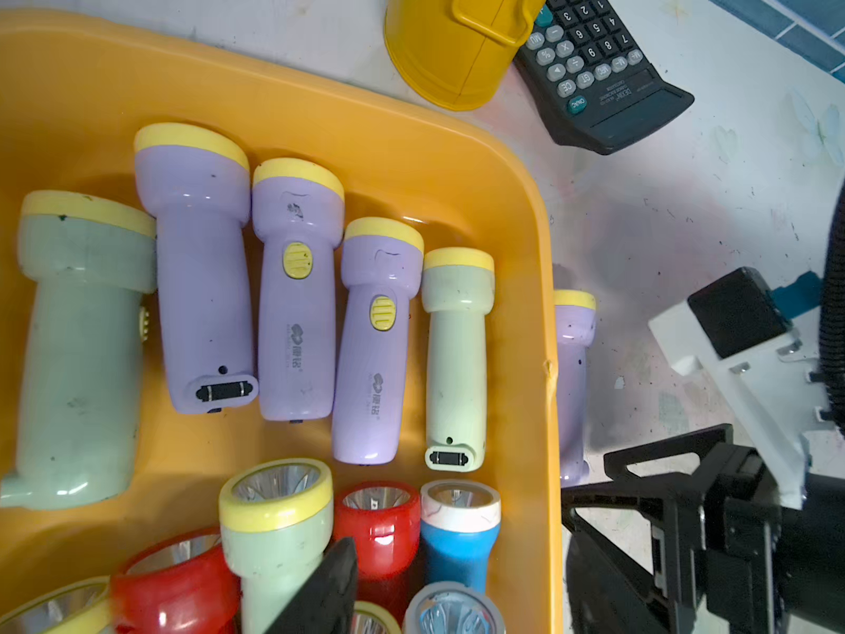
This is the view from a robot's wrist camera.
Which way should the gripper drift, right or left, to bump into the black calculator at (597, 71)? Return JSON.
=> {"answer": "right"}
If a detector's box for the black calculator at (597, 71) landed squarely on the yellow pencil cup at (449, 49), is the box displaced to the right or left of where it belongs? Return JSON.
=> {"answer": "left"}
